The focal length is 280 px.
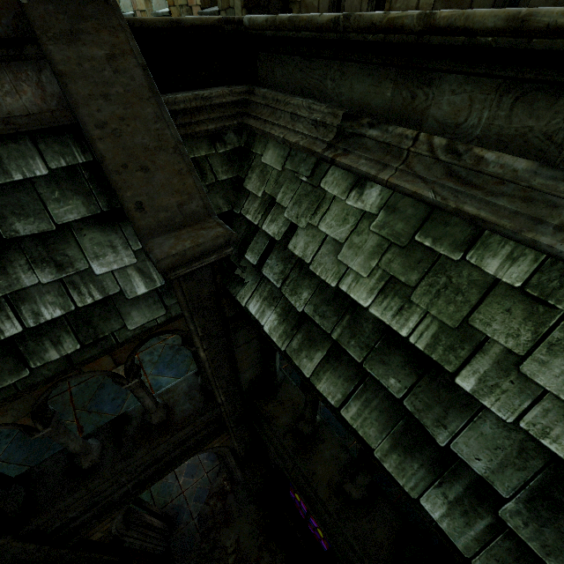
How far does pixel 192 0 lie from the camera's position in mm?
7301

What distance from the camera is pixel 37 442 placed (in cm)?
513

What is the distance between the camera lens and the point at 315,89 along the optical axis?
288 cm

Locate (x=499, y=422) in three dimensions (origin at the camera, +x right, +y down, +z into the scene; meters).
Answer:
(1.24, 0.80, 1.61)

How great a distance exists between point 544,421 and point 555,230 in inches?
41.4

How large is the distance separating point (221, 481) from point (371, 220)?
9.97 m

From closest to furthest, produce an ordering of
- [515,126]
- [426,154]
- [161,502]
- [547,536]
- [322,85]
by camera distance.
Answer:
1. [547,536]
2. [515,126]
3. [426,154]
4. [322,85]
5. [161,502]

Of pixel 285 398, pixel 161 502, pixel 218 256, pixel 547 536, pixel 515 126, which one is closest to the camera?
pixel 547 536

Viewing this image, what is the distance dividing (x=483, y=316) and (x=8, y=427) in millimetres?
4388

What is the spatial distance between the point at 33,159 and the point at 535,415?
13.7ft

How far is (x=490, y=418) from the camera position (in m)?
1.64

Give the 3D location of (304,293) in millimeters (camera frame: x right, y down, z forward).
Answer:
(205, 109, 2572)

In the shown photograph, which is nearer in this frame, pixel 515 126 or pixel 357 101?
pixel 515 126

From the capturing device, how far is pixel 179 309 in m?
3.06

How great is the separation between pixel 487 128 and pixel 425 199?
57 cm

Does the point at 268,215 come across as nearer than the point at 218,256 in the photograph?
No

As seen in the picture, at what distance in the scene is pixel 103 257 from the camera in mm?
2770

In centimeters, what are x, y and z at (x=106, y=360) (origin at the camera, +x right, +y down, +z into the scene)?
(-201, 90, 322)

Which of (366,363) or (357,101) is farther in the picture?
(357,101)

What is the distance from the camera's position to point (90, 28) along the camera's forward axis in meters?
2.31

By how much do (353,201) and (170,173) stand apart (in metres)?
1.63

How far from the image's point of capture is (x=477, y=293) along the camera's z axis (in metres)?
1.77

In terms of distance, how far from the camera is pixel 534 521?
1463 millimetres
